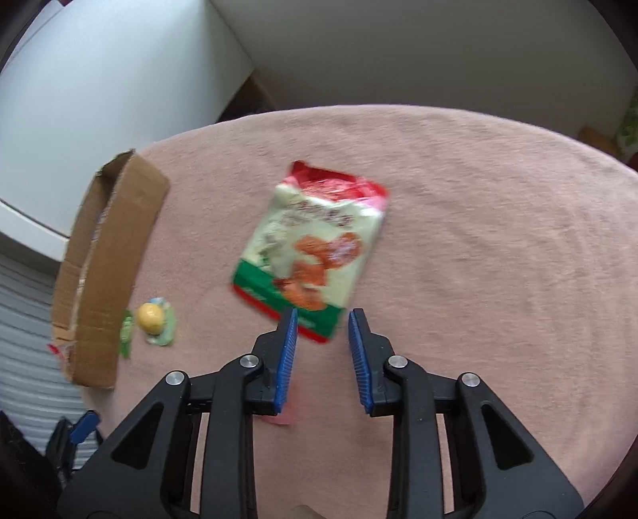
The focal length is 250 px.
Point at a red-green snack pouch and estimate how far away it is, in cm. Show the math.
Location: (304, 256)
Endpoints: (276, 317), (344, 172)
Size in pixels = sqrt((344 - 276)^2 + (317 - 172)^2) = 160 px
True size ≈ 9.5 cm
Distance from the camera = focal length * true size / size in pixels = 250 * 9.5 / 160 = 14.8 cm
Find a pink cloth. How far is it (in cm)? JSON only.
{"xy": [501, 269], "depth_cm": 10.3}
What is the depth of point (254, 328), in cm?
14.0
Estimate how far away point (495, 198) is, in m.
0.115
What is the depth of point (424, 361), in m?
0.104
